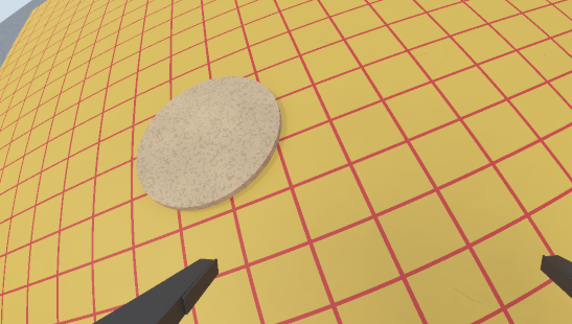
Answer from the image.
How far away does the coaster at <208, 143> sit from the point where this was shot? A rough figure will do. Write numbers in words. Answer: Twenty-three centimetres
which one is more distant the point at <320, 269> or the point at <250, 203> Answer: The point at <250, 203>
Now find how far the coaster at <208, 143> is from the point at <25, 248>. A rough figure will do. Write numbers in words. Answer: Seventeen centimetres
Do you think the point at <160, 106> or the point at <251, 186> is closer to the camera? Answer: The point at <251, 186>
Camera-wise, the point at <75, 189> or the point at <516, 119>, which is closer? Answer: The point at <516, 119>
